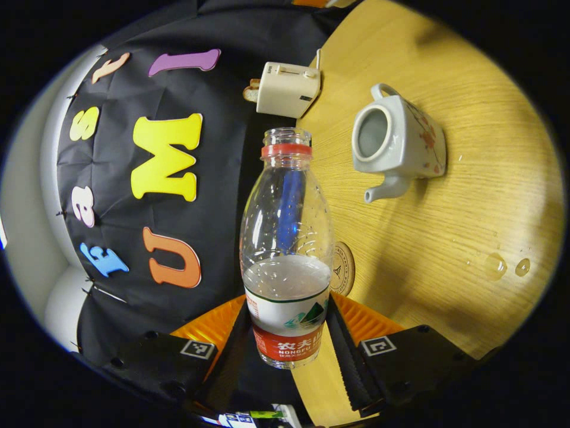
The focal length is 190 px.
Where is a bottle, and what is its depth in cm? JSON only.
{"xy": [287, 224], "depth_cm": 9.4}
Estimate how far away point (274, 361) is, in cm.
11.0
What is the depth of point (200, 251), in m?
0.608
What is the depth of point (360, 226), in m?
0.238
